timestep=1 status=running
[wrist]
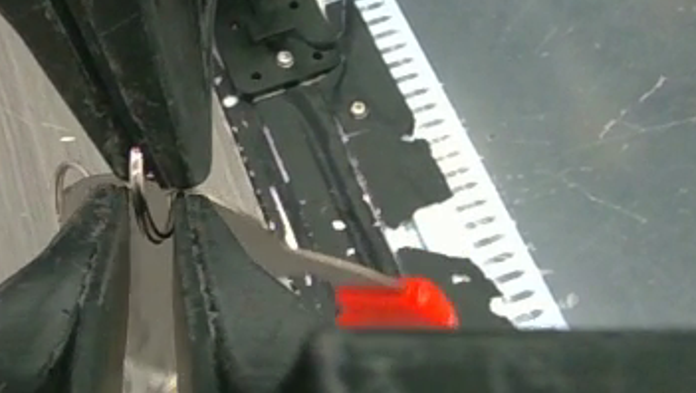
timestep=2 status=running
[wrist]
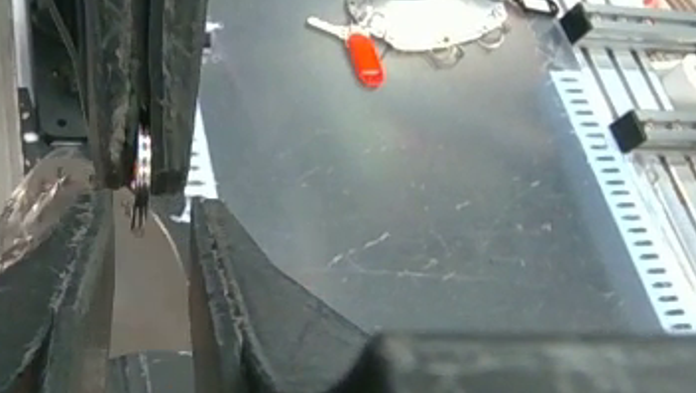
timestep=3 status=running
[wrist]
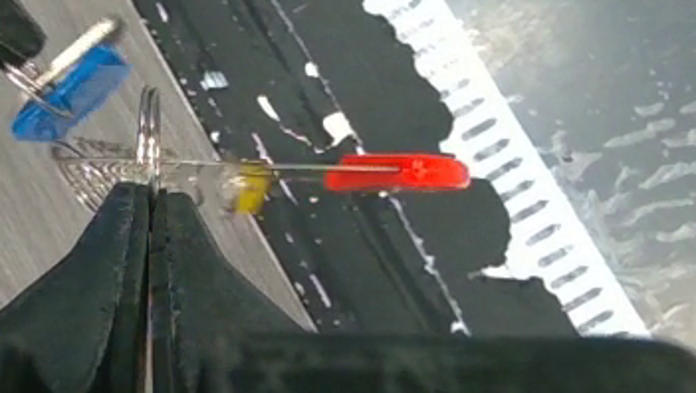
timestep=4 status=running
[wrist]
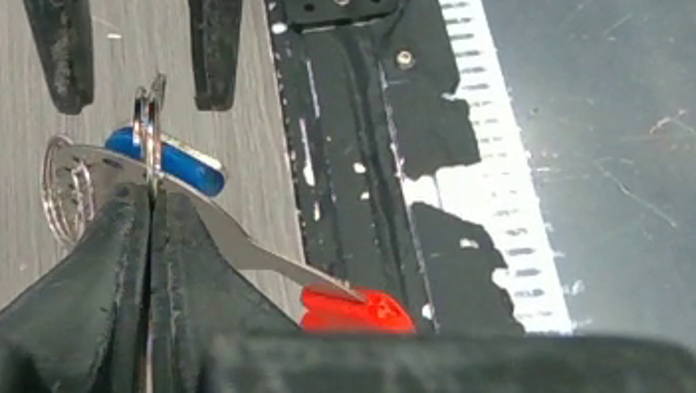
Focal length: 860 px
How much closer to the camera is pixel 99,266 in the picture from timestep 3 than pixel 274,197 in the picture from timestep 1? 40.2cm
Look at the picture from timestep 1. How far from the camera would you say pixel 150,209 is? about 14.3cm
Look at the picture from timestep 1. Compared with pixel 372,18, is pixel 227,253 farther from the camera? no
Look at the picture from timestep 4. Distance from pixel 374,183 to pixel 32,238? about 19.6cm
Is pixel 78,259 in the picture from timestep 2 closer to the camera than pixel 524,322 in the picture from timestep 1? yes
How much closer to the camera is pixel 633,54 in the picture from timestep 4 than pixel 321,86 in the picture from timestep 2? 13.1cm
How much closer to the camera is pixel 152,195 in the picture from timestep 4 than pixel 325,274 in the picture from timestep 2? 45.1cm
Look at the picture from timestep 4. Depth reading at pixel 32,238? about 47.1cm
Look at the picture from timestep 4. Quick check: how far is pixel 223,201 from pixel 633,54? about 25.1cm
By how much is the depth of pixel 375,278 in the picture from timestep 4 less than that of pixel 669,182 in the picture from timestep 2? 31.4cm
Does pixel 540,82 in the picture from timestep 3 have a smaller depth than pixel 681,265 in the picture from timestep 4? yes
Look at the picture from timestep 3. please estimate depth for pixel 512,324 about 42.0cm
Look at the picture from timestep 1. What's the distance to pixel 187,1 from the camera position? about 13.7cm
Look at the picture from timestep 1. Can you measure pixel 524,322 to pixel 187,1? about 38.4cm
